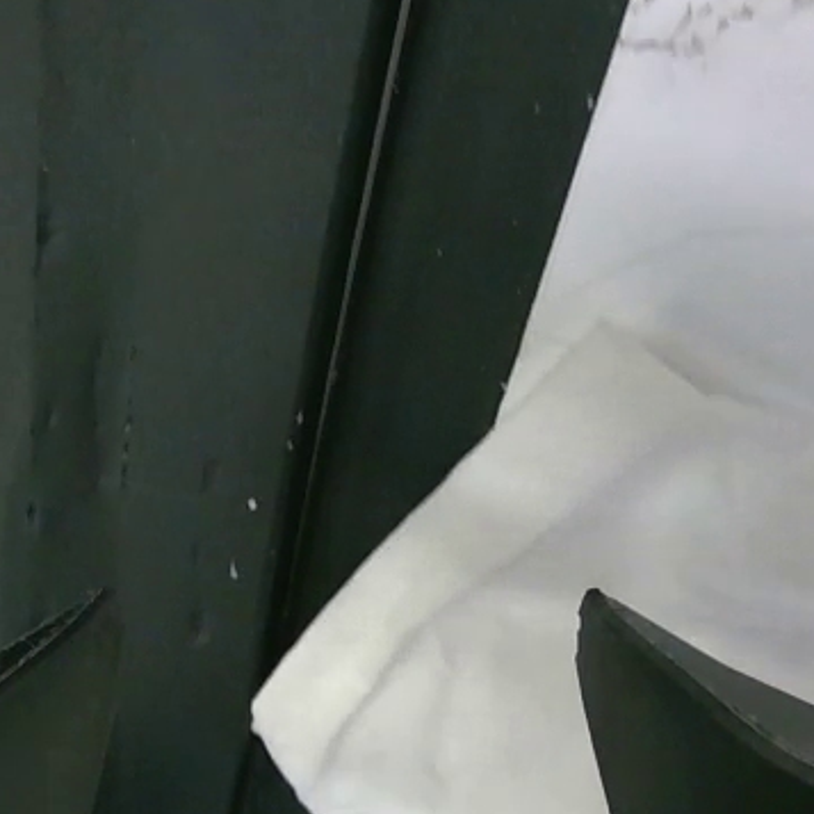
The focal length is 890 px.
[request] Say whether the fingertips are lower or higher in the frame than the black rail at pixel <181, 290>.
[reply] lower
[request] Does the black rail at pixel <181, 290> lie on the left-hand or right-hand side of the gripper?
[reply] left
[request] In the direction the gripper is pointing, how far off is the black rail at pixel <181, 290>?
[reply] 0.067 m
